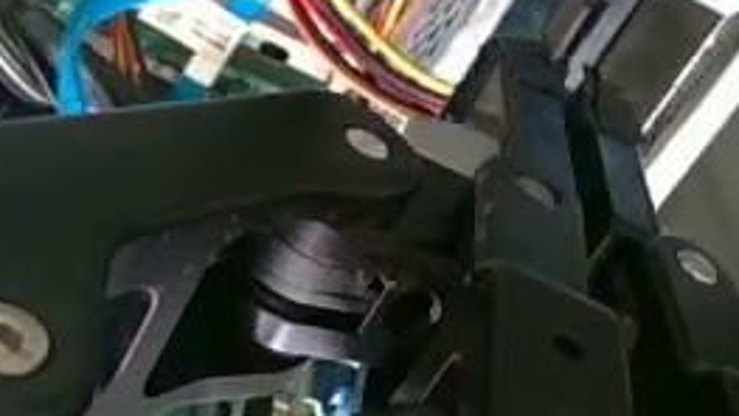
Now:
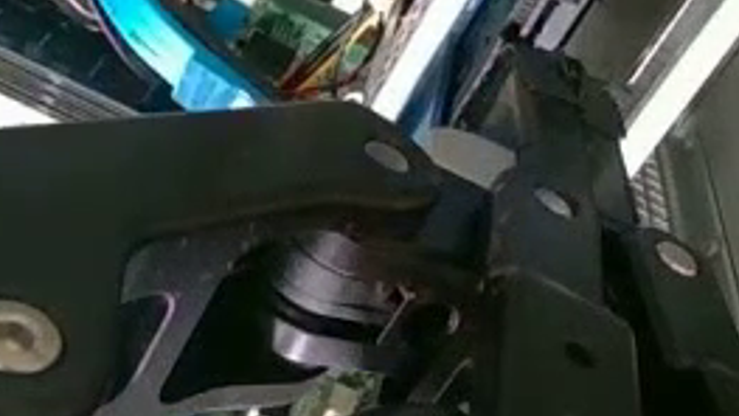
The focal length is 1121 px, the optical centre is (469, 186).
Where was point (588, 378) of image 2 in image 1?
on the gripper
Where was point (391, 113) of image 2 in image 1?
hidden
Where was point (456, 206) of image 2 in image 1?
moved
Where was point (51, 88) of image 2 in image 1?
hidden
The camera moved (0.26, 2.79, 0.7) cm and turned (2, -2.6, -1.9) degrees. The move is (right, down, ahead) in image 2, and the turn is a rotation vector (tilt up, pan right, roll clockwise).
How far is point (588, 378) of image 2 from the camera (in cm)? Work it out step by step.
Match in image 1: it moves with the camera, so can't triangulate
Estimated depth ≈ 8.8 cm
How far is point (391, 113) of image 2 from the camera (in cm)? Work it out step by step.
Match in image 1: hidden, so can't triangulate
Estimated depth ≈ 19.6 cm
